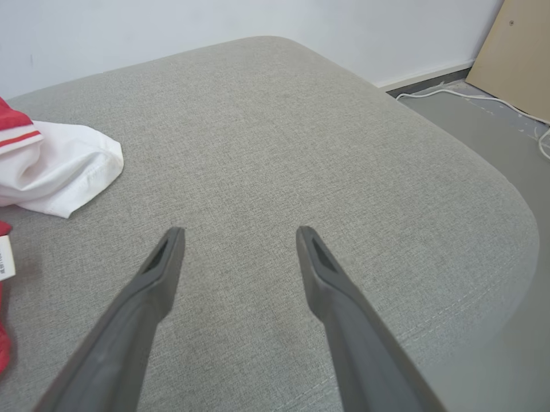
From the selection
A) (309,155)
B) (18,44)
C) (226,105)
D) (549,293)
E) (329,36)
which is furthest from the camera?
(329,36)

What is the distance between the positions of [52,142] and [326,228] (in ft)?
0.729

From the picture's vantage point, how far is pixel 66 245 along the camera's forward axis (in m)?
0.183

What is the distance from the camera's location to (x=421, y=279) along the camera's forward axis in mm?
206

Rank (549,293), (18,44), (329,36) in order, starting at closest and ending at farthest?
(18,44) → (549,293) → (329,36)

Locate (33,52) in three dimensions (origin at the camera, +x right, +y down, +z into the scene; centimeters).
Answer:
(-41.3, -26.5, 43.1)

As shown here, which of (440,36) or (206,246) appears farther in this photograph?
(440,36)

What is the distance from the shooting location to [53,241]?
0.184m

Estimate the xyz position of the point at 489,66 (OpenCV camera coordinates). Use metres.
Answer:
(0.699, -0.456, 0.950)

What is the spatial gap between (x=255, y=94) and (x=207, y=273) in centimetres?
21.7

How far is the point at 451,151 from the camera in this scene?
286mm

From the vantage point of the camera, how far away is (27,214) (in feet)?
0.636

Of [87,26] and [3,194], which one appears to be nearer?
[3,194]

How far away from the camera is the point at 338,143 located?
26.9cm

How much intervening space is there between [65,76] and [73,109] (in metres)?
0.285

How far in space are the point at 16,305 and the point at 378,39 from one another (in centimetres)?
90.2

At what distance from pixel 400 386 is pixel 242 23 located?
2.183 feet

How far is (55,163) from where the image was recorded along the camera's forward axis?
0.187m

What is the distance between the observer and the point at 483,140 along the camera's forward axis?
0.854 meters

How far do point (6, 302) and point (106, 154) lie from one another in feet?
0.392

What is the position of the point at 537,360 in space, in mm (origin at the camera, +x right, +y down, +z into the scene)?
(425, 251, 469)

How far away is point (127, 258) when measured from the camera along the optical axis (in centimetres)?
18.4

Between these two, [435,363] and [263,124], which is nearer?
[435,363]
